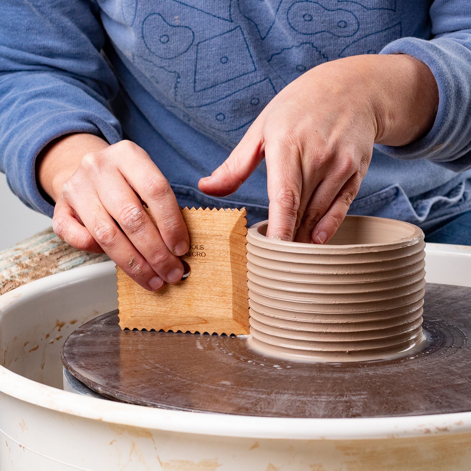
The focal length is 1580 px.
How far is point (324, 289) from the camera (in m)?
0.94
